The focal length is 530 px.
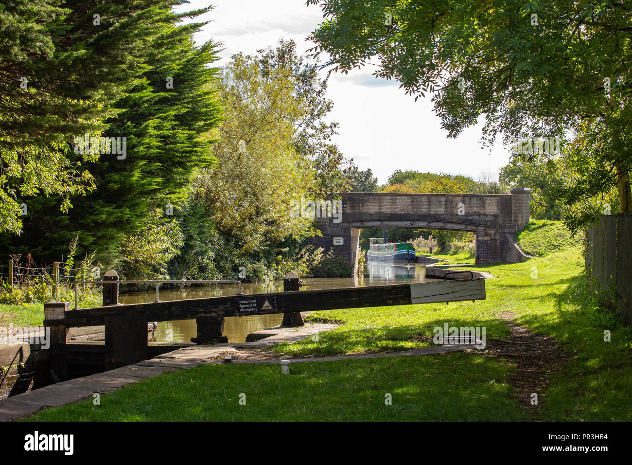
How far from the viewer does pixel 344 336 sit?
32.3 feet

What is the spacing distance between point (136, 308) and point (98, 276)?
9.66 metres

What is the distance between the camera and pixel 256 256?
28391 millimetres

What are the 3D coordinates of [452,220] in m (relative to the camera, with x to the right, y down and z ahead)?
(9.19, -0.84, 35.75)

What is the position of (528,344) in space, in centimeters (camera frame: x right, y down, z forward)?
(364, 191, 907)

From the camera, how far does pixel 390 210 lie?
3591 centimetres

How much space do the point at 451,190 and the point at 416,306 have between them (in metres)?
52.6

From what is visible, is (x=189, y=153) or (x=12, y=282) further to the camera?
(x=189, y=153)

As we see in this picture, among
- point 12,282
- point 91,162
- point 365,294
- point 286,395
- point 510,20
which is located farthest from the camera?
point 91,162

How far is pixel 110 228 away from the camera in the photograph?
17.6 metres

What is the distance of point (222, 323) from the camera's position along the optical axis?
9914 mm

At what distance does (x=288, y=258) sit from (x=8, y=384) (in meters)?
21.5

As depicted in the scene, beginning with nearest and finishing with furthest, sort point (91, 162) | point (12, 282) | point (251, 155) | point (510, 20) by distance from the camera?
point (510, 20), point (12, 282), point (91, 162), point (251, 155)

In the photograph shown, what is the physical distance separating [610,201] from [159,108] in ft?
52.0

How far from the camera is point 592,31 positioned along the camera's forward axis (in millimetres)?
8953

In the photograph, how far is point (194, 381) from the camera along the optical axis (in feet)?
21.2

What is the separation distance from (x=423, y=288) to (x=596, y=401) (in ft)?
11.5

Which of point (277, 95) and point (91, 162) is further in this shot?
point (277, 95)

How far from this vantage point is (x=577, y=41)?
7379 mm

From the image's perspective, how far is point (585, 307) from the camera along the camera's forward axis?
11.2m

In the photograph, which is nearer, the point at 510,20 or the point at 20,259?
the point at 510,20

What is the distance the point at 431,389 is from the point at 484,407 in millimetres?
712

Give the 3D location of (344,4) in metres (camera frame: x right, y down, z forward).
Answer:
(0.40, -3.20, 7.44)
